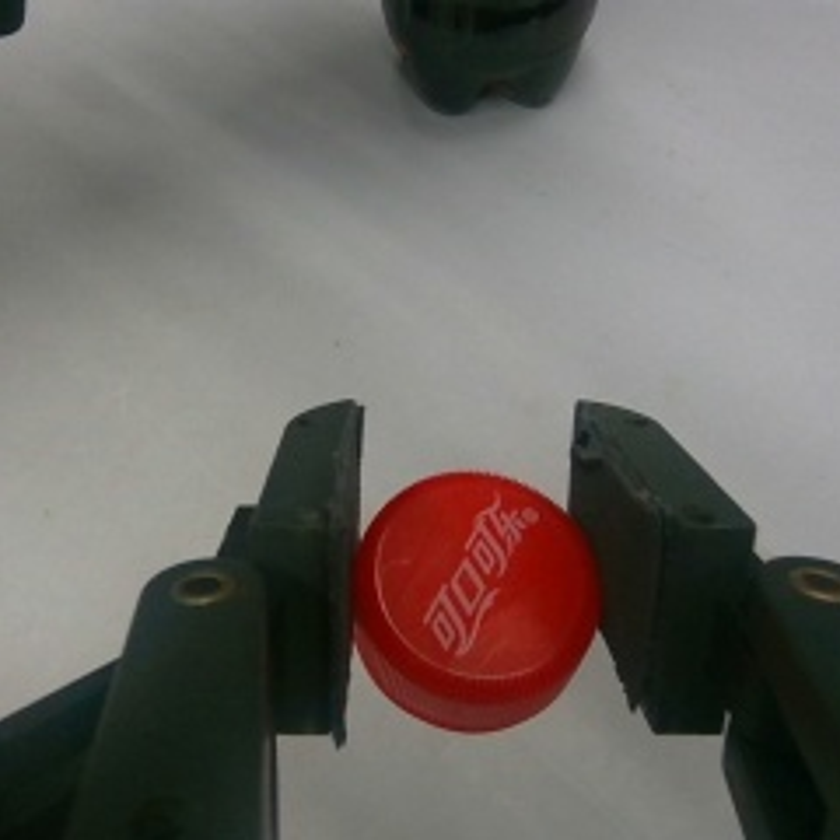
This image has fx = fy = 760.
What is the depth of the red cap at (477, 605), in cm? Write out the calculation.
True size: about 2.8 cm
Opposite edges: (477, 474), (477, 729)
Size in pixels = 729 - 474 = 255 px
Distance from the camera = focal length * true size / size in pixels = 760 * 2.8 / 255 = 8.3 cm
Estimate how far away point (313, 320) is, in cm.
20.0
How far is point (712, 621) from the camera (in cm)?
7.4
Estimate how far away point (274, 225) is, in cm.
21.5
